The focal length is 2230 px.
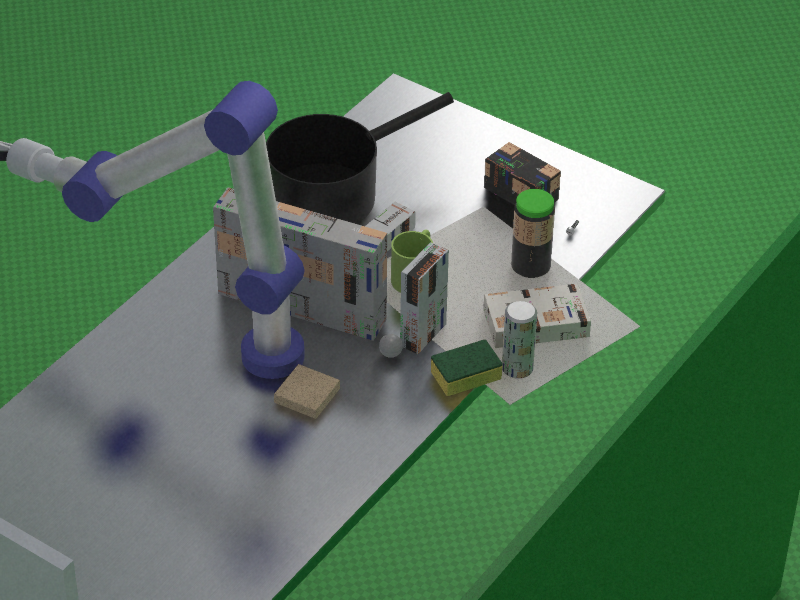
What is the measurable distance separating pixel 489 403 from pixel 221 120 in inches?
66.19

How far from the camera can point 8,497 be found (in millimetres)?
3503

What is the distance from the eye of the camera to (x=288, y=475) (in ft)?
11.625

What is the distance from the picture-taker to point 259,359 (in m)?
3.687

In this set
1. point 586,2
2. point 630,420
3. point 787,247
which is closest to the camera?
point 630,420

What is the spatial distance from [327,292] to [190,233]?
1.628 m

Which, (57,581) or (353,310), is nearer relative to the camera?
(57,581)

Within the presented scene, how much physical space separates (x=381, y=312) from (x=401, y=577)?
94.6 cm

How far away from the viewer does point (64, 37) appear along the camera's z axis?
19.330 ft

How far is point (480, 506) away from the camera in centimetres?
468.6

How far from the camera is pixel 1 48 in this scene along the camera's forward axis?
19.203ft

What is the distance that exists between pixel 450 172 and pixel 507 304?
411mm

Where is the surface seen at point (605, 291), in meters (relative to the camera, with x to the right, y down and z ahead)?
(0.478, -0.020, 5.183)

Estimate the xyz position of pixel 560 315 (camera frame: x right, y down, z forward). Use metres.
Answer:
(0.271, 0.026, 3.767)

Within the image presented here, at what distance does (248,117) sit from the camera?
3.372 m

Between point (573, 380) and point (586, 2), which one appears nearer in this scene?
point (573, 380)

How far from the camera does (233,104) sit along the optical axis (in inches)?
132.93

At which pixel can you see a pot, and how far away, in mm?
[333, 161], 4108 mm
